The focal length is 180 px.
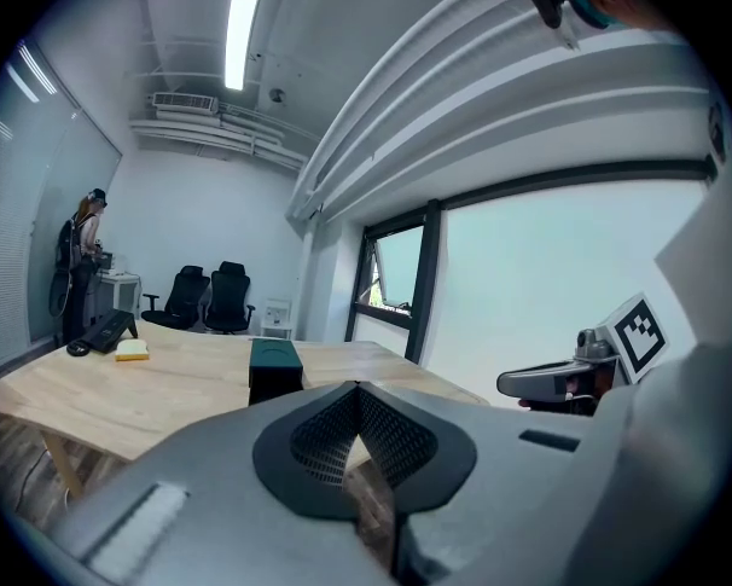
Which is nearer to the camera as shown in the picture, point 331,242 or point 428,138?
point 428,138

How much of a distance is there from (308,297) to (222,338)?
197.1 centimetres

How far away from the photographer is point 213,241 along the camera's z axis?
6.533ft

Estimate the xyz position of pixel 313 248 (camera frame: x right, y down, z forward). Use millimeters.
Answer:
(-809, -694, 2703)

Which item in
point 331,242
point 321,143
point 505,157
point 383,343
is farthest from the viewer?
point 331,242

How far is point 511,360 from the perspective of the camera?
2.449 feet

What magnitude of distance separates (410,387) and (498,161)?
1.117 meters

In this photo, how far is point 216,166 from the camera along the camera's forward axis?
6.069 feet

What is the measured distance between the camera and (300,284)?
2300 millimetres

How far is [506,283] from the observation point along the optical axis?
0.831 metres

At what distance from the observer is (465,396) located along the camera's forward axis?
0.554 m

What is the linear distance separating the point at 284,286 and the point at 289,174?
1.797 m

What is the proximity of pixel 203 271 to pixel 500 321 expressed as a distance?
3136 mm

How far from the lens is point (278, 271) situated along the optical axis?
2.551m

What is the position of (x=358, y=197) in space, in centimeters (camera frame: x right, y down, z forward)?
(-7.6, -96.2, 171.0)

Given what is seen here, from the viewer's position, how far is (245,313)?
7.515 feet

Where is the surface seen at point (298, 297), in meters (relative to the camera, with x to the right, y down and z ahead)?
(-0.883, 0.063, 2.308)

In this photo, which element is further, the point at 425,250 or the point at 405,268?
the point at 405,268

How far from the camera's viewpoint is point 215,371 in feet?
1.394

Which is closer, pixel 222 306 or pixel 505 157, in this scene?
pixel 505 157

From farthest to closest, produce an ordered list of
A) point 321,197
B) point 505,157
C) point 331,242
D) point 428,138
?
point 331,242 > point 321,197 > point 428,138 > point 505,157

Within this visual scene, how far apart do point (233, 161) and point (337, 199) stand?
6.066 ft

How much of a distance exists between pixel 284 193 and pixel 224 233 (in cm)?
107.8
